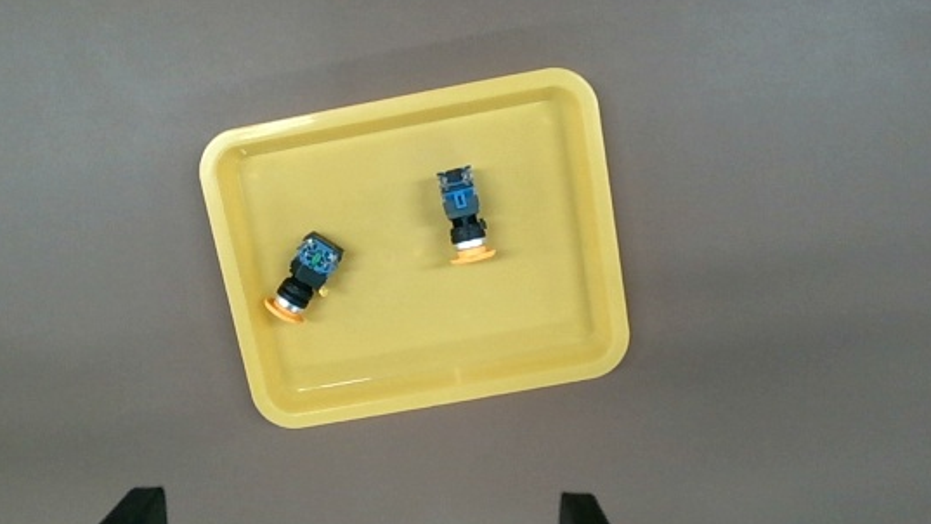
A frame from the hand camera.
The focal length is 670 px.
Guess how far the yellow tray is from the lens. (in cm) A rough figure will do.

About 60 centimeters

I'm curious how wide the yellow tray is. (in cm) A rough figure will do.

About 33 centimeters

